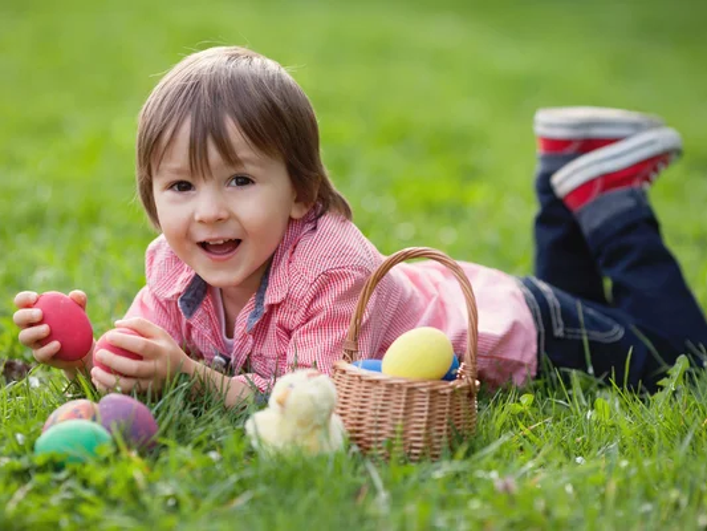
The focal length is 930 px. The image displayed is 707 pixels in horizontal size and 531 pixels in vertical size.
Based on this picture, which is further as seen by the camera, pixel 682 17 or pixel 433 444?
pixel 682 17

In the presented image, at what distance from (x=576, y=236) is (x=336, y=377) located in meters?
1.83

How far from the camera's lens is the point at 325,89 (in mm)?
8930

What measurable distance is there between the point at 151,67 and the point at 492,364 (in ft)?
23.1

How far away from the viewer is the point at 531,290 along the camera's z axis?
11.1 feet

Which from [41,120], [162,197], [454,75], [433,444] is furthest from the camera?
[454,75]

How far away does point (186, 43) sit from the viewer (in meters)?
10.2

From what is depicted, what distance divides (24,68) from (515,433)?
25.7 ft

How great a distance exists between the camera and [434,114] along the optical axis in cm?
844

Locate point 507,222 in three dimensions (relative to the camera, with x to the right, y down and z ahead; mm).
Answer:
(897, -251, 5400)

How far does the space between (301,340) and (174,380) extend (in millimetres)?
432

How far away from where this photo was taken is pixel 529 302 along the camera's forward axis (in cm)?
334

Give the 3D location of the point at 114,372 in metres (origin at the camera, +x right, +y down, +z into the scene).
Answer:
(-0.65, 0.29, 2.54)

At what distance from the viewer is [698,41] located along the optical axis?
14840 mm

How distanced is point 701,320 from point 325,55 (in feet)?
26.0

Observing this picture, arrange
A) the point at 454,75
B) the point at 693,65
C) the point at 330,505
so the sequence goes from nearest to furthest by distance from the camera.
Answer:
the point at 330,505
the point at 454,75
the point at 693,65

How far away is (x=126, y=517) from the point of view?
76.5 inches

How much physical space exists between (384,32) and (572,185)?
8870 mm

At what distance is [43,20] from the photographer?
11.2 metres

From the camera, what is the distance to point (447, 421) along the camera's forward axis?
7.69 feet

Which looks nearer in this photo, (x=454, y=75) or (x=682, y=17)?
(x=454, y=75)

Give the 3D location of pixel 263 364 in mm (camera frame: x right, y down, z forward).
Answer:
(-283, 310, 2911)

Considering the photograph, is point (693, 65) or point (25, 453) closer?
point (25, 453)
